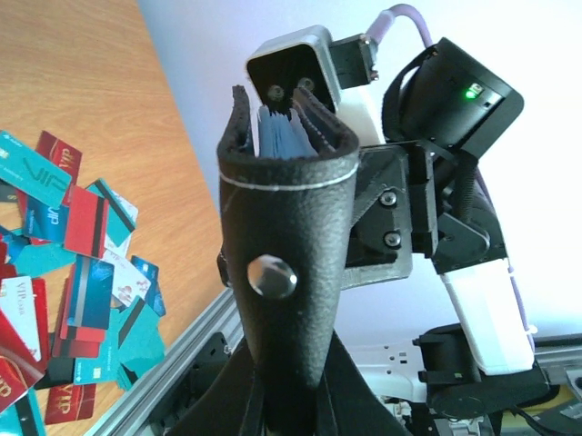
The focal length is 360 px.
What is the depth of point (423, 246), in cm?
19.6
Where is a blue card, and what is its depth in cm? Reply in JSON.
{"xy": [89, 306], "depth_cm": 41.7}
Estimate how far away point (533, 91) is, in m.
0.565
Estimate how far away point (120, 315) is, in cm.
45.5
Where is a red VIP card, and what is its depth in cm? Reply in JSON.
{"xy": [71, 403], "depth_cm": 37.4}
